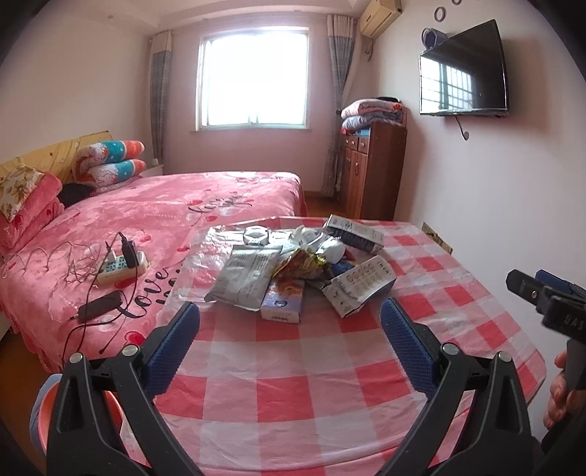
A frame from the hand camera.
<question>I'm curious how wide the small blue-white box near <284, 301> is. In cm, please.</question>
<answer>about 5.3 cm</answer>
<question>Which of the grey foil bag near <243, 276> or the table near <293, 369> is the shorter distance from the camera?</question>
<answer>the table</answer>
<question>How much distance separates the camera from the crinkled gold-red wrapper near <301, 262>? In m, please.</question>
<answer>about 0.334 m</answer>
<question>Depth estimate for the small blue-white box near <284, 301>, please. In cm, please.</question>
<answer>about 29.9 cm</answer>
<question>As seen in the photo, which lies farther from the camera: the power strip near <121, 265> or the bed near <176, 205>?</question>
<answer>the bed</answer>
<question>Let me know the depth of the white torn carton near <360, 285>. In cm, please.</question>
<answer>about 32.0 cm</answer>
